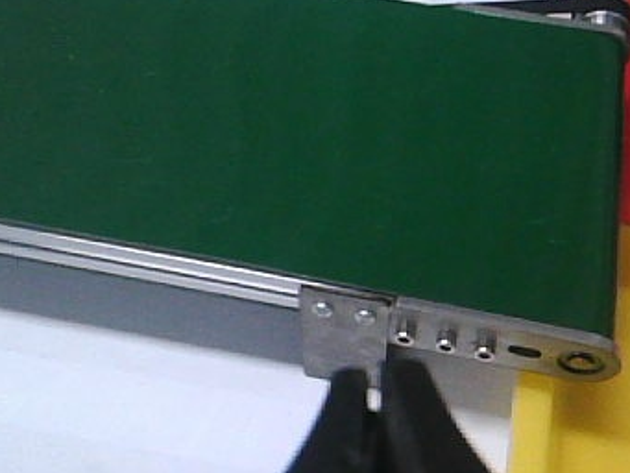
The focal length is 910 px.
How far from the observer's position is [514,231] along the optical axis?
0.333 metres

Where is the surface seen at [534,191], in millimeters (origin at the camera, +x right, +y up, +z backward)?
(84, 17, -342)

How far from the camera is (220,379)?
0.381m

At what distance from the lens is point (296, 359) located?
1.264 feet

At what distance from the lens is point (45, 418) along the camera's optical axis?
1.221ft

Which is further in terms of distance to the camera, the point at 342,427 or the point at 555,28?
the point at 555,28

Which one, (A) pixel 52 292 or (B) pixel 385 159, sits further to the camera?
(A) pixel 52 292

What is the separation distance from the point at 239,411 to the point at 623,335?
16.5 cm

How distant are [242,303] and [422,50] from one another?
0.134 m

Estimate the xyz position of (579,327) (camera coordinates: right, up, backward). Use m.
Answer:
(0.091, -0.031, -0.310)

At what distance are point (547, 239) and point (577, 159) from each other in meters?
0.041

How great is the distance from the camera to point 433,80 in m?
0.374

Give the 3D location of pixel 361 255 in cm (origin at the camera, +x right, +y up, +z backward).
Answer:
(1.7, -0.7, -32.8)

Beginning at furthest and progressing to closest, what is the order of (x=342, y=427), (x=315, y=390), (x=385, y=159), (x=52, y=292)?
(x=52, y=292)
(x=315, y=390)
(x=385, y=159)
(x=342, y=427)

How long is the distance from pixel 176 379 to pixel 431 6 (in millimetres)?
194

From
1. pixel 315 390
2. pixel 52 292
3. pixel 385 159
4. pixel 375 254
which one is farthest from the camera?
pixel 52 292

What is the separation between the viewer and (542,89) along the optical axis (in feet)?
1.215

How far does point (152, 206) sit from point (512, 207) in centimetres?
13.4

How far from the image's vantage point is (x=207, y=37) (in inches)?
15.28

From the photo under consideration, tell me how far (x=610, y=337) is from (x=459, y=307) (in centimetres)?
5.3

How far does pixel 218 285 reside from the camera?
0.335m

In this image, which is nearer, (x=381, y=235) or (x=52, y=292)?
(x=381, y=235)

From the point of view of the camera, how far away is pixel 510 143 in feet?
1.167
